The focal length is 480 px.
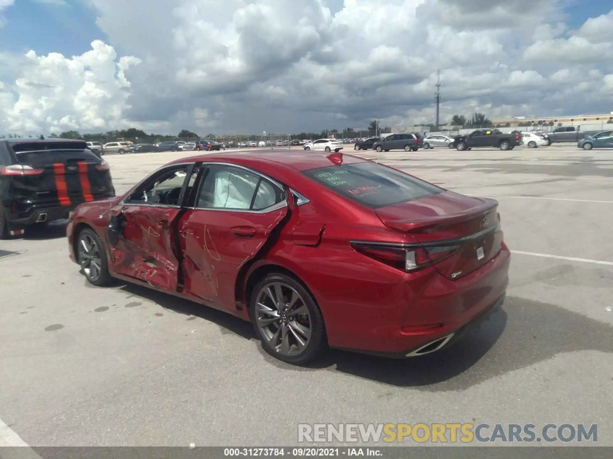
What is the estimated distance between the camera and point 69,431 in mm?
3004

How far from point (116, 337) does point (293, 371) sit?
179cm

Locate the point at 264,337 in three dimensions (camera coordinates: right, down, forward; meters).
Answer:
(-0.34, 0.88, 3.90)

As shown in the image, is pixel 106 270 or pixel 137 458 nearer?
pixel 137 458

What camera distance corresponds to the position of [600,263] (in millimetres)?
6113

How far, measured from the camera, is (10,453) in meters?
2.81

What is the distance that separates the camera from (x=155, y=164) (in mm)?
32062

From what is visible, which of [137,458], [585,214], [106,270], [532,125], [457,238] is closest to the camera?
[137,458]

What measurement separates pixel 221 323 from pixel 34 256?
4.57 meters

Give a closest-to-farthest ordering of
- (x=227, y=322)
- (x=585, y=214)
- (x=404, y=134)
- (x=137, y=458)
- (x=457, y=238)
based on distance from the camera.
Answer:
1. (x=137, y=458)
2. (x=457, y=238)
3. (x=227, y=322)
4. (x=585, y=214)
5. (x=404, y=134)

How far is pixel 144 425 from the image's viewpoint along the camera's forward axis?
3035mm

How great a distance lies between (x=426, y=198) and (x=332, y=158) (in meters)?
0.94

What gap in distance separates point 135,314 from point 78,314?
2.00ft

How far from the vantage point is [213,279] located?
13.7 feet

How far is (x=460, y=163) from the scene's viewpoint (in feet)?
83.4

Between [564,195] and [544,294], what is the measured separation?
321 inches

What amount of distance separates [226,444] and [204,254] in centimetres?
178

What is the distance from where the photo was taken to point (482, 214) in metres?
3.58

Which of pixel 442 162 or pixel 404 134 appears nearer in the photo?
pixel 442 162

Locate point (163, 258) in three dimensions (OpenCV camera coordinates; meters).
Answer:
(-1.41, 0.28, 4.71)

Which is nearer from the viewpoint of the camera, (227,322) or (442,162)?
(227,322)

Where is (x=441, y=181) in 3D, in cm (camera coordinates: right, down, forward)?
(454, -161, 1606)

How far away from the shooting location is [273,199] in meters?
3.82
